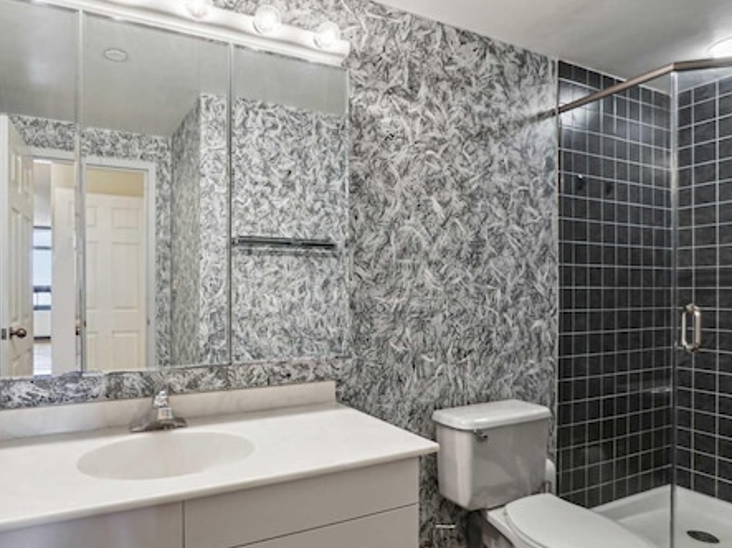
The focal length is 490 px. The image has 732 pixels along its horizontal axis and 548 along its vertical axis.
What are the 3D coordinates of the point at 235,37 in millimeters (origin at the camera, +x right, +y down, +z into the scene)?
(-408, -729, 1503)

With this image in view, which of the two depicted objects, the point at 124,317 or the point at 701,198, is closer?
the point at 124,317

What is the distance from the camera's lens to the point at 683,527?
2414 mm

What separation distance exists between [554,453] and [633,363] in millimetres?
588

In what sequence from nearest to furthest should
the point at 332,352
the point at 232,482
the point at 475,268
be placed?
1. the point at 232,482
2. the point at 332,352
3. the point at 475,268

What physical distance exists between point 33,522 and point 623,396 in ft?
8.20

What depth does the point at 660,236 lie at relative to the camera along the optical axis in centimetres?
240

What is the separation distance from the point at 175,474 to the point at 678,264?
97.4 inches

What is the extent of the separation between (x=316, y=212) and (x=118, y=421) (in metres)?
0.90

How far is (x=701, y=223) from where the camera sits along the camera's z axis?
8.83 ft

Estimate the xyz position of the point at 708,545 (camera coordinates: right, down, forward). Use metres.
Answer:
(1.46, 1.18, 2.25)

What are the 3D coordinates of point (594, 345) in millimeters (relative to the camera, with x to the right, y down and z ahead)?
(1052, 342, 2415)

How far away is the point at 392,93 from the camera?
187cm

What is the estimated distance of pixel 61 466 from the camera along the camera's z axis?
0.99 metres

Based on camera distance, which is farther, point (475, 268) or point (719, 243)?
point (719, 243)

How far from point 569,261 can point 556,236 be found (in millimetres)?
133

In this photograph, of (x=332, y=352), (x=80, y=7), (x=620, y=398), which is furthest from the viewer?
(x=620, y=398)

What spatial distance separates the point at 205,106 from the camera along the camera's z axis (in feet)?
4.87

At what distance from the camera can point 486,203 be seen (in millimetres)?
2106

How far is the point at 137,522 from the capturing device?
0.85 meters

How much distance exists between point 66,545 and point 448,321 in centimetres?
149

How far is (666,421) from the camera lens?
7.82ft

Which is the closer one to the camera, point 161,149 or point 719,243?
point 161,149
